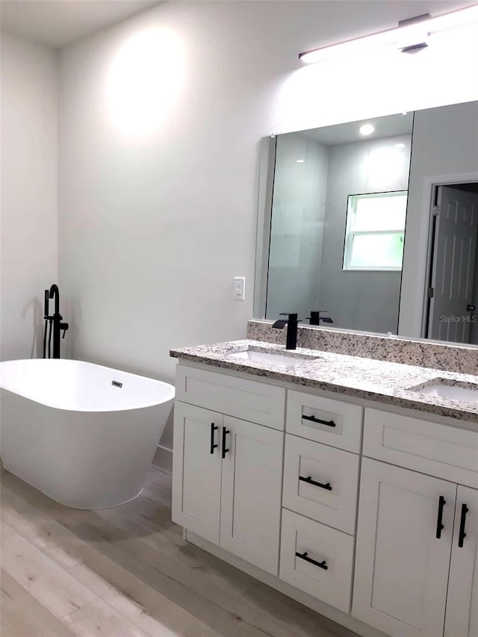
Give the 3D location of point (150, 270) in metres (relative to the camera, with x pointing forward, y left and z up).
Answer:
(3.30, 0.56, 0.30)

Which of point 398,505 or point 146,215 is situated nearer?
point 398,505

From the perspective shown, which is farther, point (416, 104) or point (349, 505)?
point (416, 104)

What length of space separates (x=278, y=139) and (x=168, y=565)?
202cm

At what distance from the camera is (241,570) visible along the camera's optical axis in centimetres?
217

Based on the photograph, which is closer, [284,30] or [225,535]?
[225,535]

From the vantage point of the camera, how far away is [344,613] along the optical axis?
1.82 metres

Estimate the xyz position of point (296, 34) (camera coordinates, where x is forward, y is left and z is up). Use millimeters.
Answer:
(2480, -273, 1340)

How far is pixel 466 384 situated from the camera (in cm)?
185

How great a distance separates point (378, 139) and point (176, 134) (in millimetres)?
1313

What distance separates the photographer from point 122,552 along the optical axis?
2.28 meters

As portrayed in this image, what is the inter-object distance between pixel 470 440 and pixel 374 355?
850 mm

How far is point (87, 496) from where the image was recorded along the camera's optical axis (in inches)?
104

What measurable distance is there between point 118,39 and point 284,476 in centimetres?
295

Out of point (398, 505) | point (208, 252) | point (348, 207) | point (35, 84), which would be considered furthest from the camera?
point (35, 84)

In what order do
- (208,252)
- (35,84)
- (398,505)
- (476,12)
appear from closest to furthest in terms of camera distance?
1. (398,505)
2. (476,12)
3. (208,252)
4. (35,84)

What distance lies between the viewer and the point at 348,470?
67.7 inches

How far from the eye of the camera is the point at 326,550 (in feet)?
5.90

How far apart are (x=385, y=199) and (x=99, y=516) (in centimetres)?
202

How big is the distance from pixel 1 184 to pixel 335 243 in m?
2.51

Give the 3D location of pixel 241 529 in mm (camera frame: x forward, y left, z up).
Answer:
(2064, -10, -828)

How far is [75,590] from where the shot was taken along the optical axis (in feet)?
6.62

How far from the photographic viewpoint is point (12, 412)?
286 centimetres
